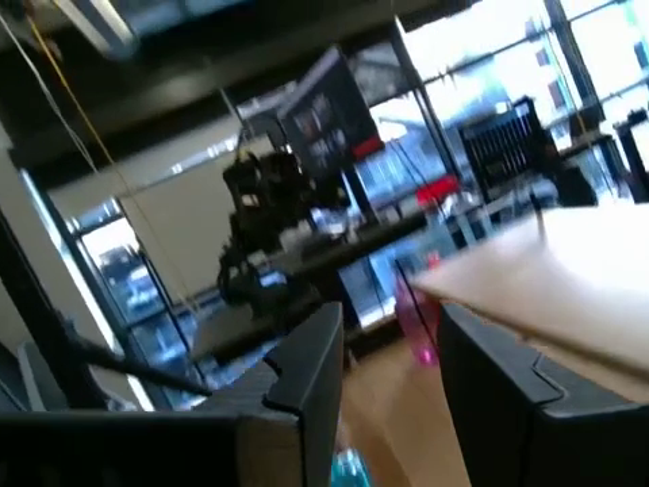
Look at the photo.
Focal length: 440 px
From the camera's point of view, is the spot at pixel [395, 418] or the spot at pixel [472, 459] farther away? the spot at pixel [395, 418]
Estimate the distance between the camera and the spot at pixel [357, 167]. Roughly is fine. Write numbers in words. one hundred thirty-three centimetres
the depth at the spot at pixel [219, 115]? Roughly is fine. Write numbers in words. three hundred seventy centimetres
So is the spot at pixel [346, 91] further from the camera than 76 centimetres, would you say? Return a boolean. true
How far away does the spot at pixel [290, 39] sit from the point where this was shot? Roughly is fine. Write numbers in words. three hundred sixty-seven centimetres
